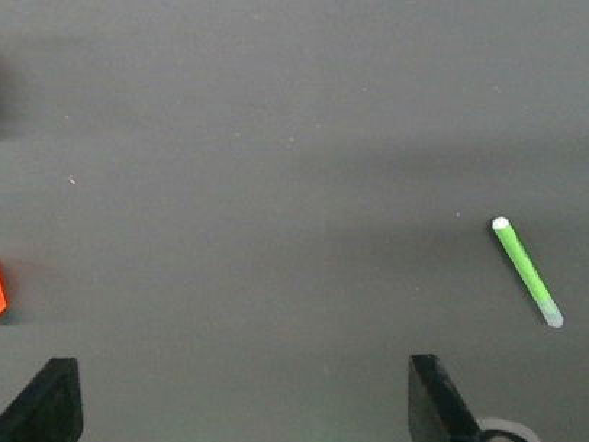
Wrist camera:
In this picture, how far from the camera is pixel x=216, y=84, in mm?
501 mm
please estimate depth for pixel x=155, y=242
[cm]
56.0 cm
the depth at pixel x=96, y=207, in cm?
54.8 cm
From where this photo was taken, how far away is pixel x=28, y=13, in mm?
480 mm
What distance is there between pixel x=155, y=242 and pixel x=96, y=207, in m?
0.067 m
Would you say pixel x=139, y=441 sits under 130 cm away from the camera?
Yes
